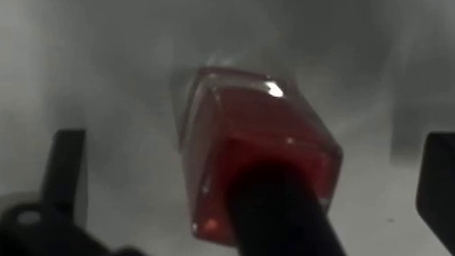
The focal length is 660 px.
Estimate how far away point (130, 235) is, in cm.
18.6
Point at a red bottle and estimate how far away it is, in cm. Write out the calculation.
Location: (251, 124)
Edge pixels: (183, 161), (333, 140)
Size in pixels = √((333 − 183)² + (161 − 140)²) = 151 px
Actual size ≈ 3.4 cm
Distance = focal length × actual size ÷ size in pixels = 660 × 3.4 ÷ 151 = 14.9 cm
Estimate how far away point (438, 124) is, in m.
0.176
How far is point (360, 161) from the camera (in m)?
0.179
